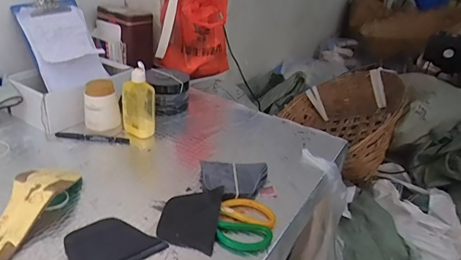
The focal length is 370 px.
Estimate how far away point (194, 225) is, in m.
0.556
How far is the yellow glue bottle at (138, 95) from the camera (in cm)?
75.5
